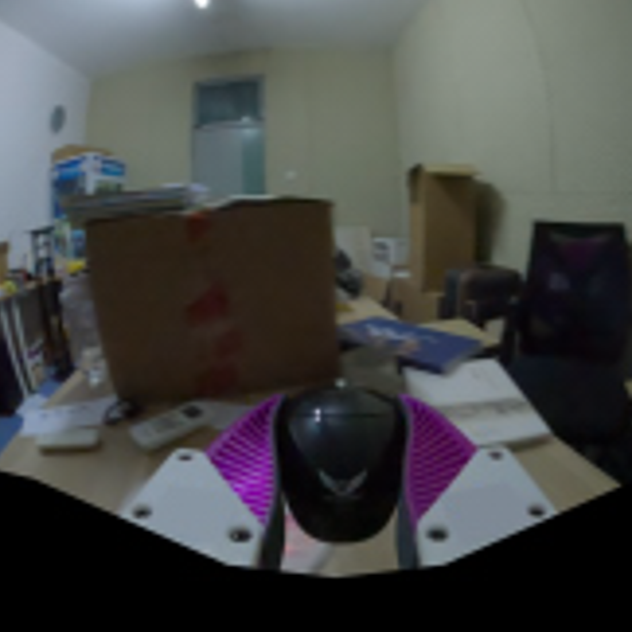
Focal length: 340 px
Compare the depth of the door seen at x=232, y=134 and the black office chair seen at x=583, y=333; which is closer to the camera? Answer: black office chair
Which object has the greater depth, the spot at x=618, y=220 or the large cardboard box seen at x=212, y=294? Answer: spot at x=618, y=220
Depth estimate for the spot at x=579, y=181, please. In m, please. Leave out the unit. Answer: 1.174
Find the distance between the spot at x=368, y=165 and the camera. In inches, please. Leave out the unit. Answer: 142.7
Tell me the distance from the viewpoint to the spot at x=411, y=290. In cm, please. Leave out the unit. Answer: 230.7
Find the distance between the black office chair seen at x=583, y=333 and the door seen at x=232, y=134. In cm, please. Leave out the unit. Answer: 374.2
